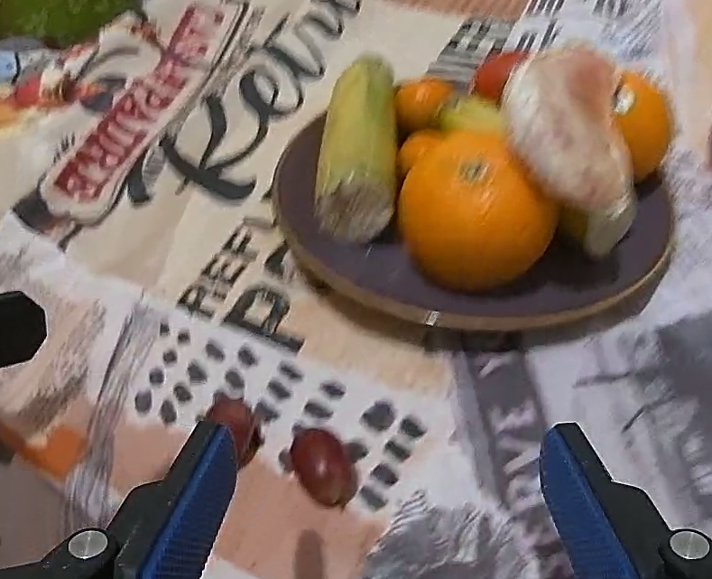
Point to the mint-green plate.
The camera can't see the mint-green plate from here.

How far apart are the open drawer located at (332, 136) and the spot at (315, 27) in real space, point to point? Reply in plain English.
I can't find the open drawer in this picture.

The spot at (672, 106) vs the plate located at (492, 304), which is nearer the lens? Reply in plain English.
Of the spot at (672, 106) and the plate located at (492, 304), the camera is closer to the plate located at (492, 304).

